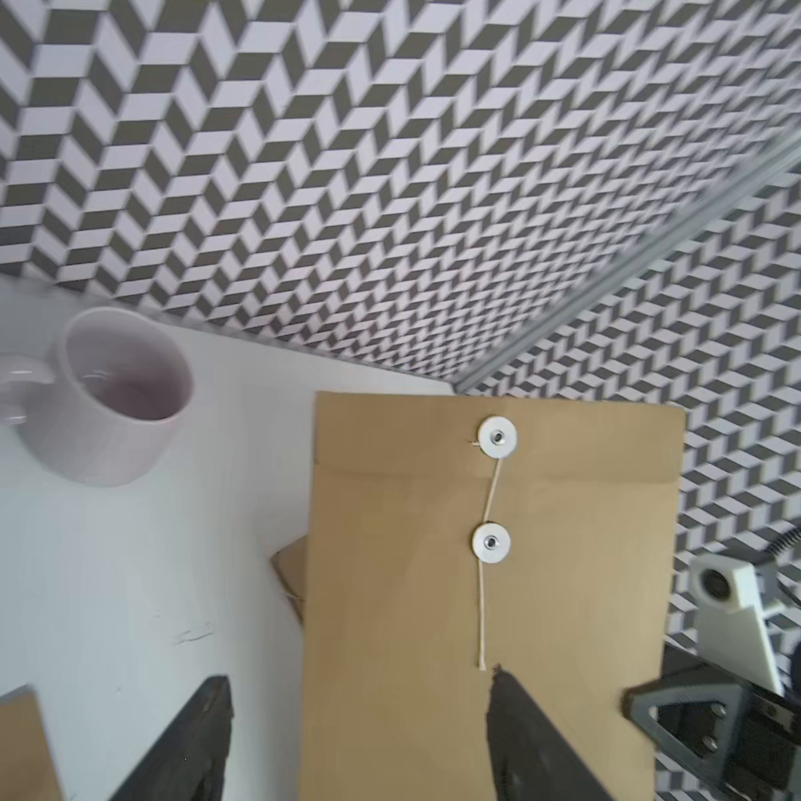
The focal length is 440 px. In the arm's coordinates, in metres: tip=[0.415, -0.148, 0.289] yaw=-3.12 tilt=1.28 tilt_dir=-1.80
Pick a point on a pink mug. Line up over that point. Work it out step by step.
Pink mug: pixel (95, 402)
Where the gripper would land: (29, 786)
Error right in the image ≈ -0.055 m (measured in the arm's xy plane; from this camera angle, the point appears right of the landing spot)
Error up in the image ≈ 0.179 m
Image right, in the arm's axes = (cos(yaw), sin(yaw)) = (cos(-3.12), sin(-3.12)) = (-1.000, -0.022)
Image up, in the arm's axes = (-sin(yaw), cos(yaw)) = (0.022, -1.000)
Move = error right × image right + error up × image up = -0.055 × (-1.000, -0.022) + 0.179 × (0.022, -1.000) = (0.059, -0.178) m
Target = tip + move = (0.415, -0.148) + (0.059, -0.178) = (0.474, -0.326) m
Distance to move = √(0.059² + (-0.178)²) = 0.188 m
Already lined up (within 0.02 m)? 0.188 ≥ 0.02, so no
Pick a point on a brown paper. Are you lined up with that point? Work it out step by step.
Brown paper: pixel (585, 502)
Where the gripper would land: (29, 786)
Error right in the image ≈ 0.182 m
Error up in the image ≈ 0.116 m
Image right, in the arm's axes = (cos(yaw), sin(yaw)) = (cos(-3.12), sin(-3.12)) = (-1.000, -0.022)
Image up, in the arm's axes = (-sin(yaw), cos(yaw)) = (0.022, -1.000)
Move = error right × image right + error up × image up = 0.182 × (-1.000, -0.022) + 0.116 × (0.022, -1.000) = (-0.179, -0.120) m
Target = tip + move = (0.415, -0.148) + (-0.179, -0.120) = (0.236, -0.268) m
Distance to move = √((-0.179)² + (-0.120)²) = 0.216 m
Lined up (within 0.02 m)? 0.216 ≥ 0.02, so no
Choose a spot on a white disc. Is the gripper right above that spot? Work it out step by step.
White disc: pixel (492, 541)
Where the gripper would land: (29, 786)
Error right in the image ≈ 0.152 m
Error up in the image ≈ 0.102 m
Image right, in the arm's axes = (cos(yaw), sin(yaw)) = (cos(-3.12), sin(-3.12)) = (-1.000, -0.022)
Image up, in the arm's axes = (-sin(yaw), cos(yaw)) = (0.022, -1.000)
Move = error right × image right + error up × image up = 0.152 × (-1.000, -0.022) + 0.102 × (0.022, -1.000) = (-0.150, -0.105) m
Target = tip + move = (0.415, -0.148) + (-0.150, -0.105) = (0.265, -0.253) m
Distance to move = √((-0.150)² + (-0.105)²) = 0.183 m
Lined up (within 0.02 m)? 0.183 ≥ 0.02, so no
